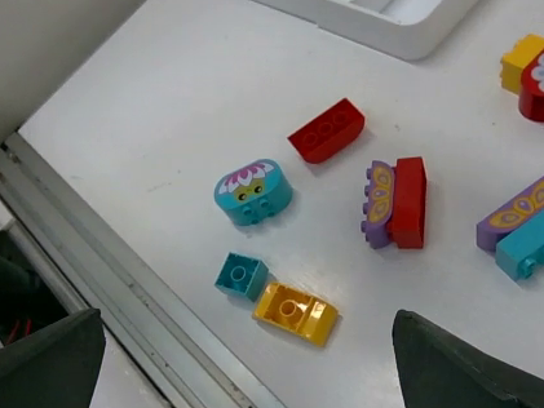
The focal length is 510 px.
**Question:** Measured against the lego @ [287, 307], does the purple brick @ [543, 191] sit left or right in the frame?
**Answer:** right

**Question:** To get to the purple brick @ [543, 191], does the lego @ [287, 307] need to travel up or down in the frame?
**Answer:** up

